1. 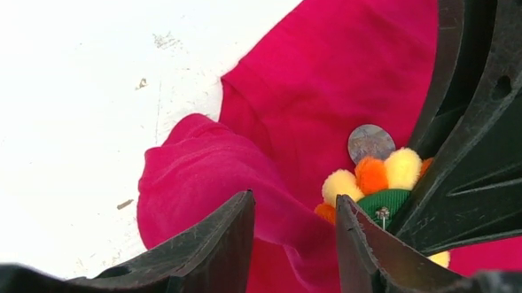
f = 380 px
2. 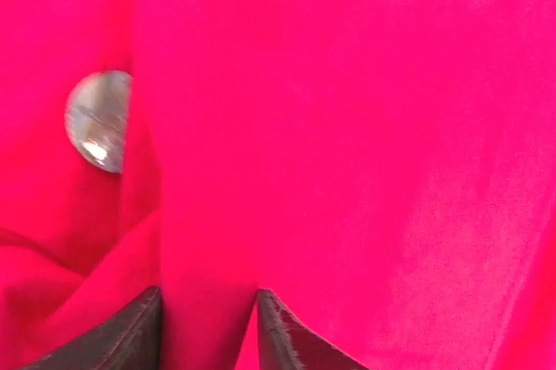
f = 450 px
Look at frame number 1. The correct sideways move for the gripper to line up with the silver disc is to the right.
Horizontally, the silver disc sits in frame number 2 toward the left.
